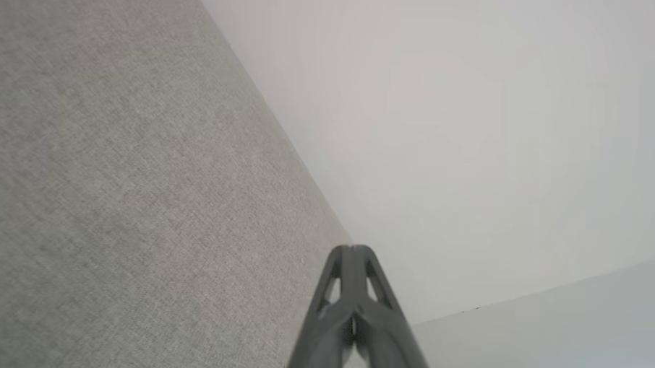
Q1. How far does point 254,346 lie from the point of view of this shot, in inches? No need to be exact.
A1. 9 in

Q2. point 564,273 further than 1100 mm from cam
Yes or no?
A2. No

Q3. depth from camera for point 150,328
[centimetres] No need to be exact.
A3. 18 cm

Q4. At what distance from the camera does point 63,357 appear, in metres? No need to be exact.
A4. 0.14 m

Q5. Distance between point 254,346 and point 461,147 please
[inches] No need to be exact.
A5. 20 in

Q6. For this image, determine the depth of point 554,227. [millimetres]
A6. 680 mm

